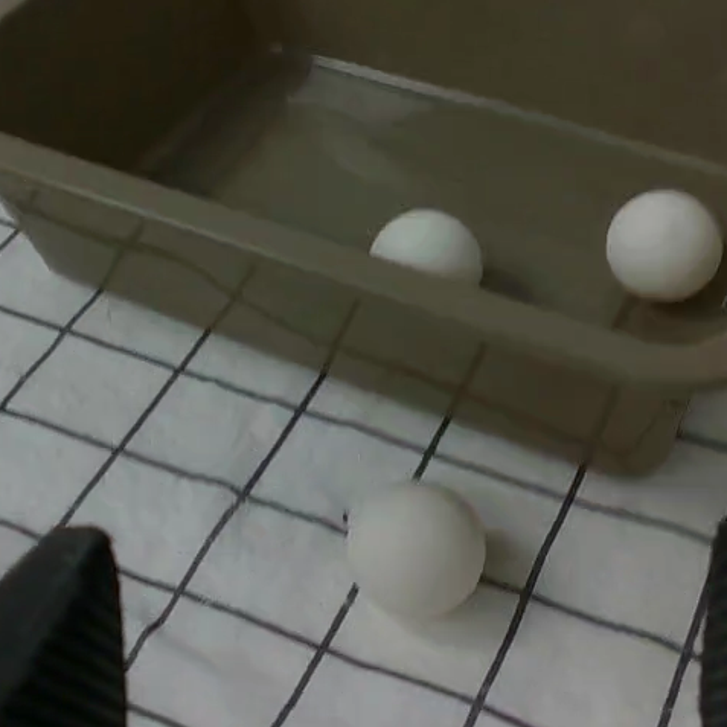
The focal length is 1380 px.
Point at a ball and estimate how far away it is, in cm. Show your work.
Pixel: (665, 235)
Opposite edges: (624, 206), (704, 285)
Span in pixels = sqrt((704 - 624)**2 + (285 - 206)**2) = 112 px
Physical span ~ 3.9 cm
Distance from the camera = focal length * physical span / span in pixels = 1380 * 3.9 / 112 = 48.1 cm
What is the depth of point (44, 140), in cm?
52.3
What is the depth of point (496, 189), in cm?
54.8
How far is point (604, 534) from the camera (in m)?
0.42
